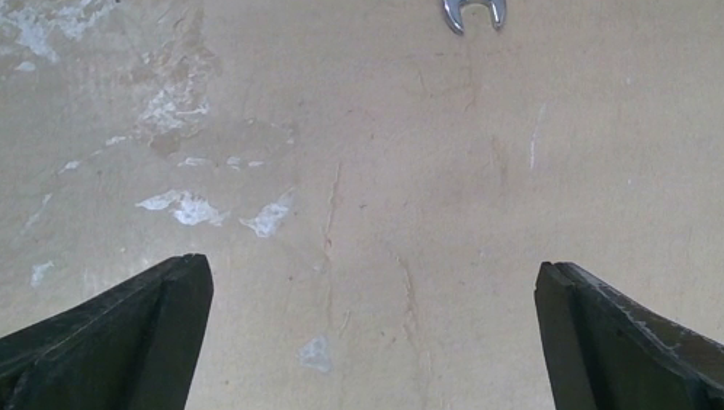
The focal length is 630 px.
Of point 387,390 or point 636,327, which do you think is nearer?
point 636,327

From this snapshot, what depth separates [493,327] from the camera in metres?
0.320

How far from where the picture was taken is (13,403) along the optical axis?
0.254ft

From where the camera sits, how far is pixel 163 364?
0.124 metres

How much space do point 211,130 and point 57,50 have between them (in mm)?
83

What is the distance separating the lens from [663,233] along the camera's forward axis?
0.333m

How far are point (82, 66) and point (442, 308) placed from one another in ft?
0.704

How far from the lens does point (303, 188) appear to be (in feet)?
1.036

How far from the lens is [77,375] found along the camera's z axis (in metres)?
0.092

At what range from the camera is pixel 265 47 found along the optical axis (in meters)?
0.319

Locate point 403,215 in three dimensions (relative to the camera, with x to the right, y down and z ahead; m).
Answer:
(0.022, 0.005, 0.320)

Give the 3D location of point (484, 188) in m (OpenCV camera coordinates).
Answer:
(0.065, -0.009, 0.325)

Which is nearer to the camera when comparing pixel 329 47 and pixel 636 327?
pixel 636 327

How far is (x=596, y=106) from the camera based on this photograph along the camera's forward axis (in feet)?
1.097

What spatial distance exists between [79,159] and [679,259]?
1.033 feet

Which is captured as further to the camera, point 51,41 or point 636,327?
point 51,41

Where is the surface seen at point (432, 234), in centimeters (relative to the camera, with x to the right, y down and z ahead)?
(3.7, 1.5, 32.0)

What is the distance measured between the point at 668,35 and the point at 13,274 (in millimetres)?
362

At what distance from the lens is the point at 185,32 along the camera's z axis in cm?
31.6

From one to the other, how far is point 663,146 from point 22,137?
331 millimetres

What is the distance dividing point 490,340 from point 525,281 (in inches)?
1.40
